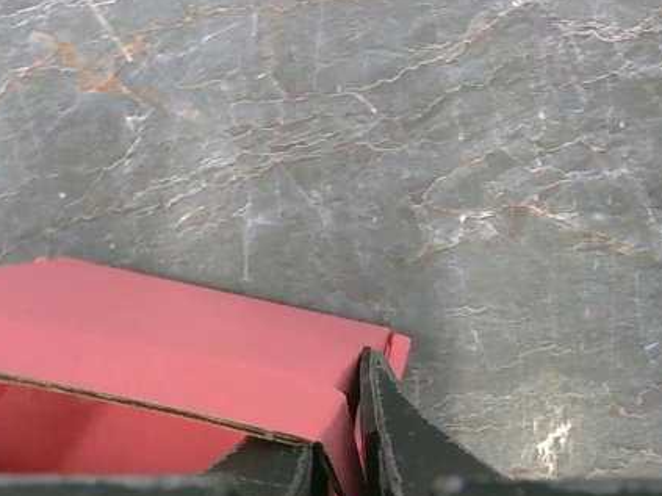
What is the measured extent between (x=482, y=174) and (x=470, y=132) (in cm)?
1.5

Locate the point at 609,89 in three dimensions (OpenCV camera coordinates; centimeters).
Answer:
(9.3, -5.3, 20.4)

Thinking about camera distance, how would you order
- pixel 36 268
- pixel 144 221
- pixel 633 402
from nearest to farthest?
1. pixel 633 402
2. pixel 36 268
3. pixel 144 221

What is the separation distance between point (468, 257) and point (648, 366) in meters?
0.067

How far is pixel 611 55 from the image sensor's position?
0.206 meters

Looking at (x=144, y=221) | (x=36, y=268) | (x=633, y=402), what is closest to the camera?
(x=633, y=402)

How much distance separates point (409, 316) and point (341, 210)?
44 mm

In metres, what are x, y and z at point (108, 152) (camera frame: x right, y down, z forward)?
(-0.083, -0.035, 0.235)

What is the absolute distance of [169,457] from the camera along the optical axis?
0.582 feet

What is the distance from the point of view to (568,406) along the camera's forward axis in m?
0.189

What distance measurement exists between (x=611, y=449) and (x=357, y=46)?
6.34 inches

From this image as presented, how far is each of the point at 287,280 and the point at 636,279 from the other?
0.115 metres

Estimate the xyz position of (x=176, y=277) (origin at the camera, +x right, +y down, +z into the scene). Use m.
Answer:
(-0.055, 0.011, 0.222)

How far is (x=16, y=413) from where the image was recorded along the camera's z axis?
6.82 inches

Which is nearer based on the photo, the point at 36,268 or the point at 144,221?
the point at 36,268

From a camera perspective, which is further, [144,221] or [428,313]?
[144,221]

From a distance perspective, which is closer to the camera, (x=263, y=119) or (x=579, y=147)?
(x=579, y=147)

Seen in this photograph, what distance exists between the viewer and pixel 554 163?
0.203m

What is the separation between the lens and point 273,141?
223 mm

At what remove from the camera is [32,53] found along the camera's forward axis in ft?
0.814

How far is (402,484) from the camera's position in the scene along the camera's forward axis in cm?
7.3

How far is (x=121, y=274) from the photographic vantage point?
21.6 cm
